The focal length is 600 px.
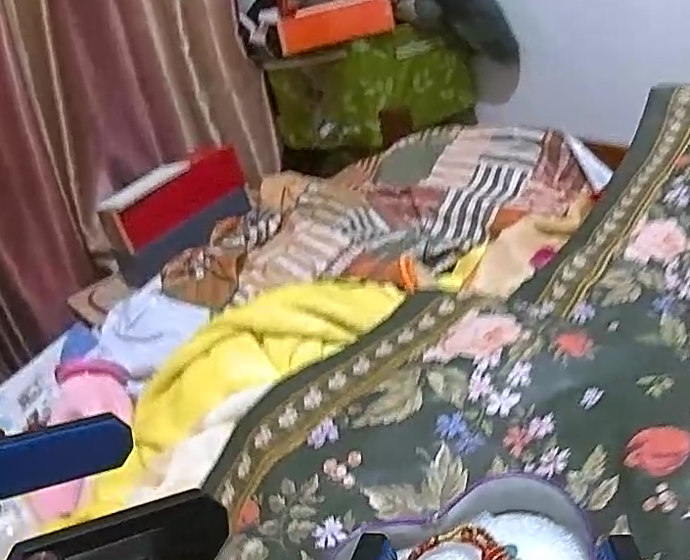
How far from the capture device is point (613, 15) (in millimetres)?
1308

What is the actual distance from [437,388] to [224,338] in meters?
0.234

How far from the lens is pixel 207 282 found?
0.819 m

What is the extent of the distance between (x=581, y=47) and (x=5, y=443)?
1582mm

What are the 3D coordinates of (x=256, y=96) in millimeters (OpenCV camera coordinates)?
(-276, -544, 1730)

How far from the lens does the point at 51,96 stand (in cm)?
146.9

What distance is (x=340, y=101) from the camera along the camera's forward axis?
1.532 metres

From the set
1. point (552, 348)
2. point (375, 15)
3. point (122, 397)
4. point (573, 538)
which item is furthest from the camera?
point (375, 15)

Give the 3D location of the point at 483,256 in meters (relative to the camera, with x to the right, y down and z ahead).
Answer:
(0.129, -0.024, 0.565)

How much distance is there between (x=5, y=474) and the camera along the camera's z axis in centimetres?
16.0

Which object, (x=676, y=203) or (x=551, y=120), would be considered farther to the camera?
(x=551, y=120)

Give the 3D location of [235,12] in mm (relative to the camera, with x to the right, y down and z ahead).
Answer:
(-357, -798, 1664)

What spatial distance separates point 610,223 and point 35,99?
4.960 feet

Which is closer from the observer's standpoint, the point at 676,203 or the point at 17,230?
the point at 676,203

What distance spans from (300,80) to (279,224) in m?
0.795

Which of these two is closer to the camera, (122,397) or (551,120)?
(122,397)

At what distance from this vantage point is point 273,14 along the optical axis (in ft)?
5.093

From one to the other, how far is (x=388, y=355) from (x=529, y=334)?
0.275 feet

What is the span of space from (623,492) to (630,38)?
1.414 m

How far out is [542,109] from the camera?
63.34 inches

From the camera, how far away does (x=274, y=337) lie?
1.553ft

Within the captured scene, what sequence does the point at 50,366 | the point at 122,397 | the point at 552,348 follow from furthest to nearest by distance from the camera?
the point at 50,366
the point at 122,397
the point at 552,348

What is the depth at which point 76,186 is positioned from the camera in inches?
61.95
